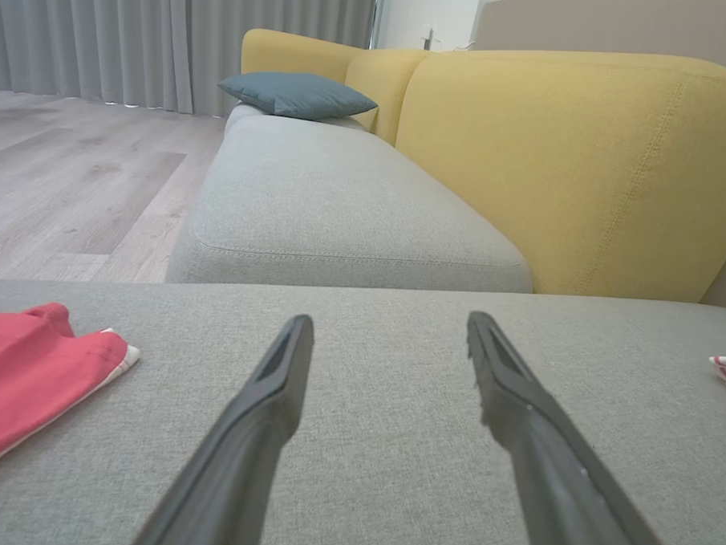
[request] Could you figure out which of the spot at pixel 515,136 and the spot at pixel 495,511 is farther away?
[reply] spot at pixel 515,136
[request] Could you figure out which of the spot at pixel 656,369 and the spot at pixel 75,108 is farther away?
[reply] spot at pixel 75,108
[request] Could you figure out which of the spot at pixel 384,519 and the spot at pixel 39,70 is farther away?
[reply] spot at pixel 39,70
